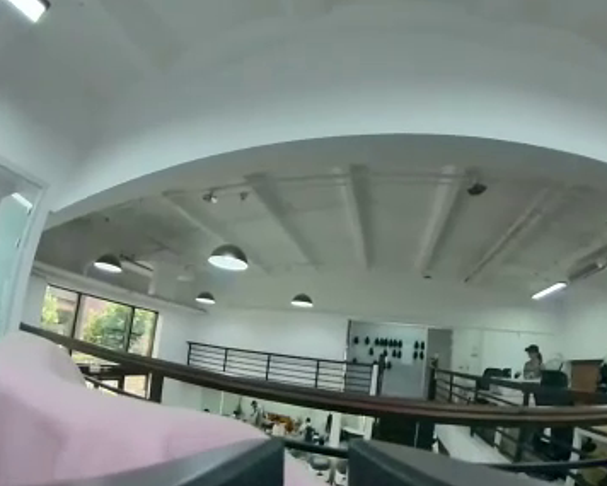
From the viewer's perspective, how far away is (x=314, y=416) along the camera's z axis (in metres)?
6.906

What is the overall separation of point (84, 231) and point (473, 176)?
7402 mm

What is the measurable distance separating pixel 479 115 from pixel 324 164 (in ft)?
2.882

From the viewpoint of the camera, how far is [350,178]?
4.006 metres

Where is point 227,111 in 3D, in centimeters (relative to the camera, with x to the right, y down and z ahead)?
(-51.4, -91.9, 175.0)

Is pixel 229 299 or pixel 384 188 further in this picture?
pixel 229 299

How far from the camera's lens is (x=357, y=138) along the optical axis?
1.310m

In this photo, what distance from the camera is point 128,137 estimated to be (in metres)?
2.171

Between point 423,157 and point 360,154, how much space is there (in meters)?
0.333

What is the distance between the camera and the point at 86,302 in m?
5.369

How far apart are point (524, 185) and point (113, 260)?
6960mm

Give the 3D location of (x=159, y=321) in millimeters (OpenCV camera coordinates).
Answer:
(-4348, 2145, 6889)

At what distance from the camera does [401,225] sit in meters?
4.921

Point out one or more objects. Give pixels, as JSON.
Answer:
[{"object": "clothing", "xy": [67, 416]}]

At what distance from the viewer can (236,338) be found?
7.000 meters

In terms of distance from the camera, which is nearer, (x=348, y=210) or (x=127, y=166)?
(x=127, y=166)

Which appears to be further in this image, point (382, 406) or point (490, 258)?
point (490, 258)

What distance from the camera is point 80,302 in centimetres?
524.2
